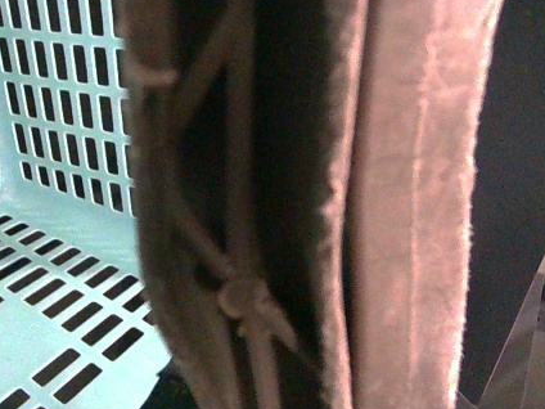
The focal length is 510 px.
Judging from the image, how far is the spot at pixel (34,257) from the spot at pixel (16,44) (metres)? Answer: About 0.127 metres.
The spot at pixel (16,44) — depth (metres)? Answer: About 0.288 metres from the camera.
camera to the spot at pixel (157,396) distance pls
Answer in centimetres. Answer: 8.2 centimetres from the camera.
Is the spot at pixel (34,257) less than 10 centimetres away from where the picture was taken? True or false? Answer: false
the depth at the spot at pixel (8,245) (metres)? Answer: The depth is 0.307 metres.
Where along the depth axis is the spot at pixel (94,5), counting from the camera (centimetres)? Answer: I'd estimate 26.4 centimetres.
